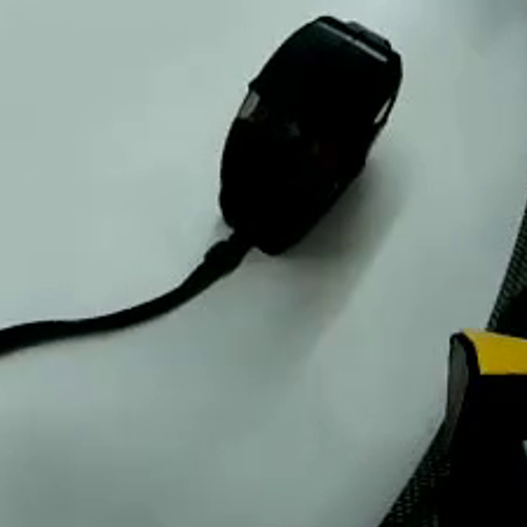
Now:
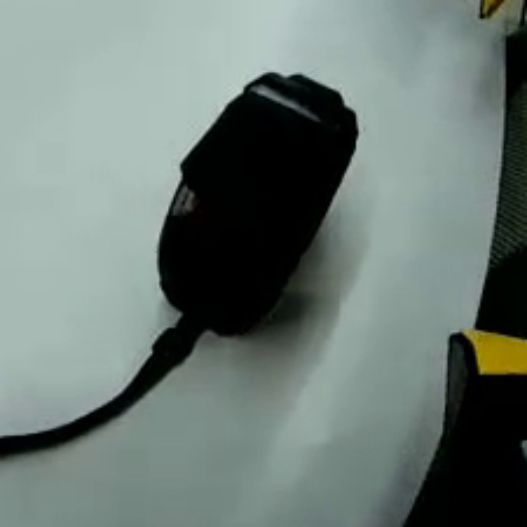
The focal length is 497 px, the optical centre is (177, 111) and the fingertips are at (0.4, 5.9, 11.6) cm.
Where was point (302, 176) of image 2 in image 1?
[352, 94]
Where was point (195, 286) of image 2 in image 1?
[248, 201]
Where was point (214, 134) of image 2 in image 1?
[278, 57]
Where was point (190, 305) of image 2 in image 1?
[244, 215]
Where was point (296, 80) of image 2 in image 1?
[352, 25]
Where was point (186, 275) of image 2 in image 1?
[241, 187]
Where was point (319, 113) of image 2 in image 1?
[371, 46]
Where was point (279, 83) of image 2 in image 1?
[337, 23]
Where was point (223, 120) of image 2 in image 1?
[287, 45]
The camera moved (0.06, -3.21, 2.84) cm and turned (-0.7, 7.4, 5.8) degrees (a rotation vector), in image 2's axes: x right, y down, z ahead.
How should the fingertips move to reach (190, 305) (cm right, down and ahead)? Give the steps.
Match in image 1: (244, 215)
Lens distortion: too large to triangulate
Depth: about 16.8 cm
Right of the camera: about 0.5 cm
Down from the camera: about 6.9 cm
Offset = (right, down, depth) - fingertips = (0.5, 6.9, 16.8) - (0.4, 5.9, 11.6) = (0.1, 1.0, 5.2) cm
If I closed now, would that point be between the fingertips? no
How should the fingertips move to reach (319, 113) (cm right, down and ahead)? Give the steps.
Match in image 1: (371, 46)
Lens distortion: large, but it has little effect on this depth
Without the rotation = (371, 46) rotated by (0.7, -7.4, -5.8) degrees = (293, 27)
Shift in y = 27 - 113 = -86 px
Pixels from centre = 27 - 111 = -84 px
Depth = (focal length * move down - pixels from centre * move ahead) / shift = (497 * (-3.21) - (-84) * 2.84) / (-86) = (-1595.37 - (-238.56)) / (-86) = -1356.81 / (-86) = 15.8 cm
Right of the camera = (x - centre x) * depth / focal length = (319 - 177) * 15.8 / 497 = 4.5 cm
Down from the camera = (y - centre y) * depth / focal length = (113 - 111) * 15.8 / 497 = 0.1 cm
Offset = (right, down, depth) - fingertips = (4.5, 0.1, 15.8) - (0.4, 5.9, 11.6) = (4.1, -5.8, 4.2) cm
If I closed now, would that point be between the fingertips? no
